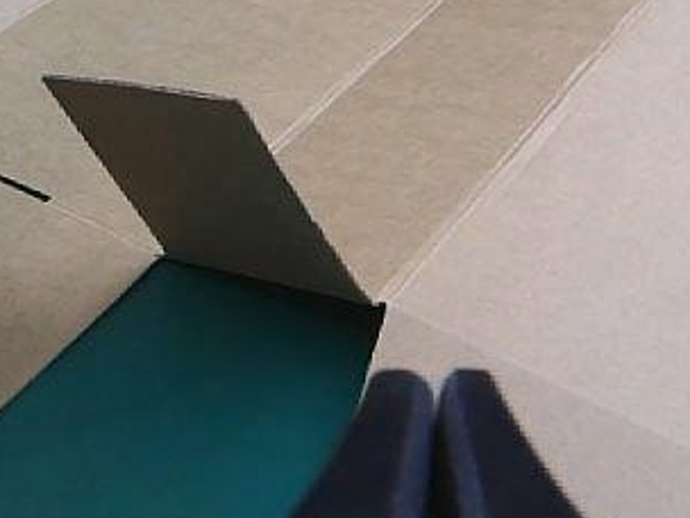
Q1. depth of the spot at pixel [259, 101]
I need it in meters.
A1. 0.463m

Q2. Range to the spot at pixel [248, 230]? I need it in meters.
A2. 0.364m

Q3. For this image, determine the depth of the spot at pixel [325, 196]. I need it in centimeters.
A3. 41.4cm

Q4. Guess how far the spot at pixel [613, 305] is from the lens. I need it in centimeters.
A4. 36.1cm

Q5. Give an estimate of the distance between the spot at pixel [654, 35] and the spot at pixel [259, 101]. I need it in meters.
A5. 0.169m

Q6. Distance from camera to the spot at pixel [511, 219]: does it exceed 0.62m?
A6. Nope

